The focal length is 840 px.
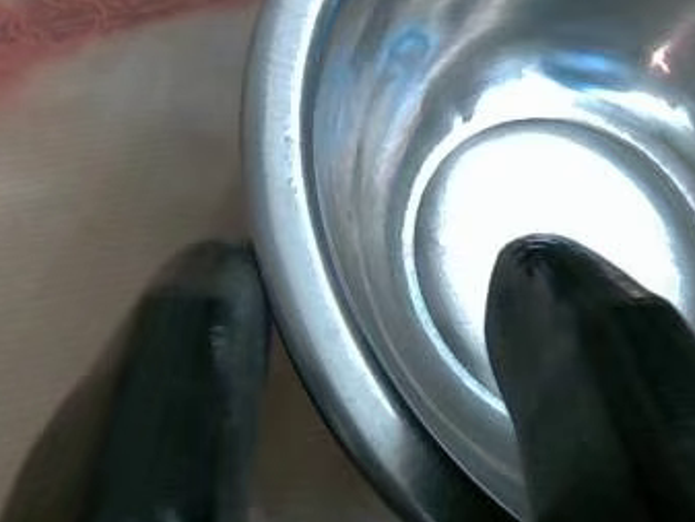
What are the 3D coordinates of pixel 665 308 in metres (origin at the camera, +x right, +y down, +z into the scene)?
(0.029, 0.004, 0.080)

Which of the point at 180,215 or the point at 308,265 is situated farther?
the point at 180,215

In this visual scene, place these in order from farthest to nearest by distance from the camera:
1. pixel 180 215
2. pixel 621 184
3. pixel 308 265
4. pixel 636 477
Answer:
pixel 621 184 > pixel 180 215 > pixel 308 265 > pixel 636 477

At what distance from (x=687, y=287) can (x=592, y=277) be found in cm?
7.4

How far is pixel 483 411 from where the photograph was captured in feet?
0.436

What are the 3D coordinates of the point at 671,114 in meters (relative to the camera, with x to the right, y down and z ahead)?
(0.059, -0.027, 0.155)

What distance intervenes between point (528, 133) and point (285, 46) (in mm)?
69

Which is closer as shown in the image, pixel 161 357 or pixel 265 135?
pixel 161 357

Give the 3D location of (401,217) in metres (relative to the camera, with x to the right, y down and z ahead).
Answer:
(0.009, -0.007, 0.141)

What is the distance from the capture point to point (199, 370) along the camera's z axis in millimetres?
68

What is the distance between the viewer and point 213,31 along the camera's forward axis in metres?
0.144

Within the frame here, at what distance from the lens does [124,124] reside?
0.135m

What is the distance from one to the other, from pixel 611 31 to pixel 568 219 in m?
0.034

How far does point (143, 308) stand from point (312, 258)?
2.0cm

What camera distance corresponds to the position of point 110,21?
14.2 cm

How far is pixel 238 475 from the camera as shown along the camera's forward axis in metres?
0.071

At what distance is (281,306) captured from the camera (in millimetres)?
87

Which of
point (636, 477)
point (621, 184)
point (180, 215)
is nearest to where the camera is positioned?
point (636, 477)

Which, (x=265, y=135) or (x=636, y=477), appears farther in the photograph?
(x=265, y=135)

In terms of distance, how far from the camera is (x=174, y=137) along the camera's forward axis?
0.135 metres

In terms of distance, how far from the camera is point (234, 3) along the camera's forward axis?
0.148m

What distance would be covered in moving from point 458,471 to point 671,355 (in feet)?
0.077
